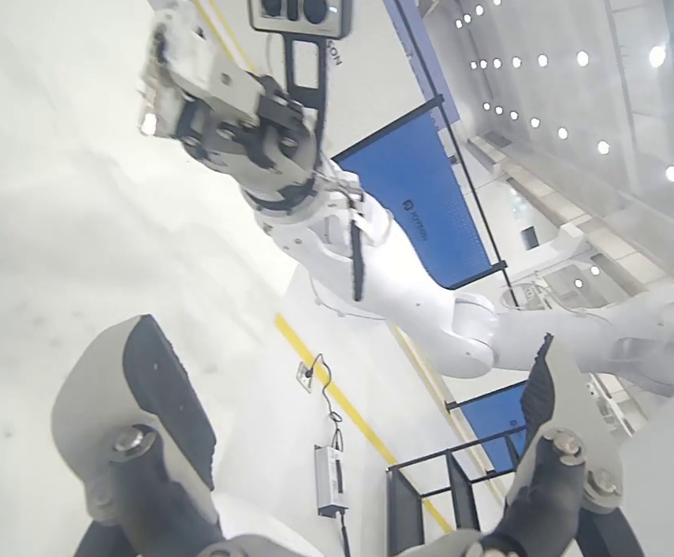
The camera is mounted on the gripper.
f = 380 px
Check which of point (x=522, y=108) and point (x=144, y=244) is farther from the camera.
Point (x=522, y=108)
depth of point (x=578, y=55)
579.6cm
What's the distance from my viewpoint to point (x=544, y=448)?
7.4cm
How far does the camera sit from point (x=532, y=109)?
732.1cm
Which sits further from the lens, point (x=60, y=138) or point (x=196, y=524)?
Point (x=60, y=138)
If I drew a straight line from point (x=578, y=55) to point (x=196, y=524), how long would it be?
772.5cm
